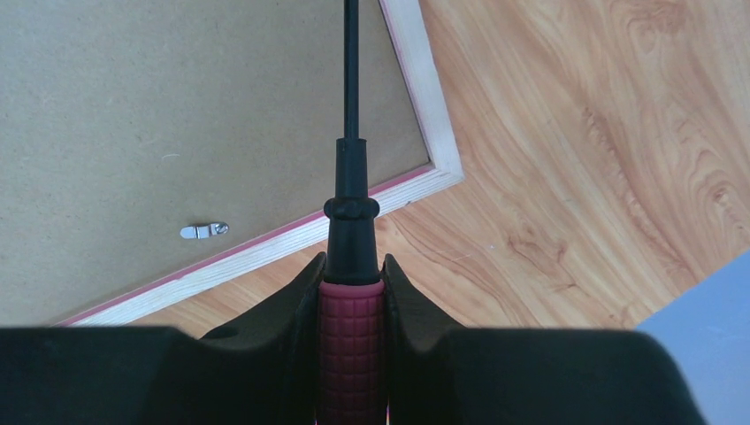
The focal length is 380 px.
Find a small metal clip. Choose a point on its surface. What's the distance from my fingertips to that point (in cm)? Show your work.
Where the fingertips would meet: pixel (356, 260), depth ≈ 14.9 cm
Small metal clip: pixel (204, 230), depth ≈ 20.3 cm
Forward = object depth - fingertip depth = 20.3 - 14.9 = 5.4 cm
Right of the fingertips ≈ -8.3 cm
Down from the fingertips ≈ -0.9 cm
Distance = sqrt(forward^2 + right^2 + down^2) = sqrt(5.4^2 + (-8.3)^2 + (-0.9)^2) = 9.9 cm
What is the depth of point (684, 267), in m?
0.314
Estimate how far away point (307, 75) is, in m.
0.176
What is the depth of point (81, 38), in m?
0.154
